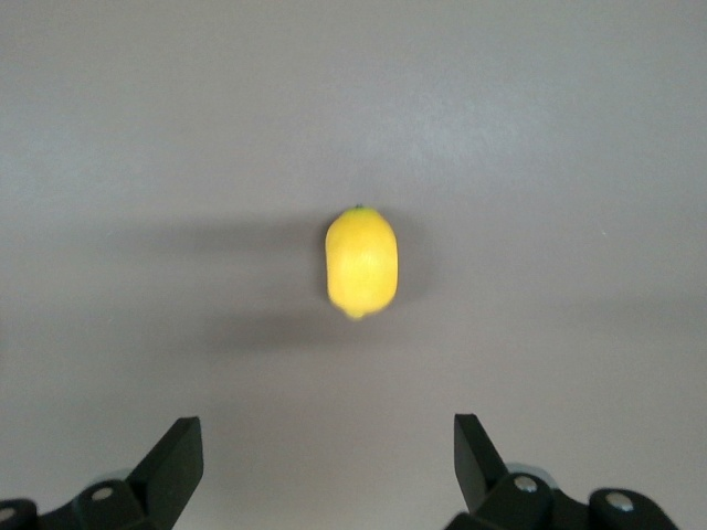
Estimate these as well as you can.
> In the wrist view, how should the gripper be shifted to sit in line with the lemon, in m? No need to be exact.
The sideways and vertical offset from the gripper's axis to the lemon is 0.02 m to the right and 0.06 m up.
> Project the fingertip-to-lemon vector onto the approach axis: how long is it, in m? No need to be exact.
Ignoring sideways offset, the lemon is ahead of the fingertips along the gripper's pointing direction by 0.16 m.
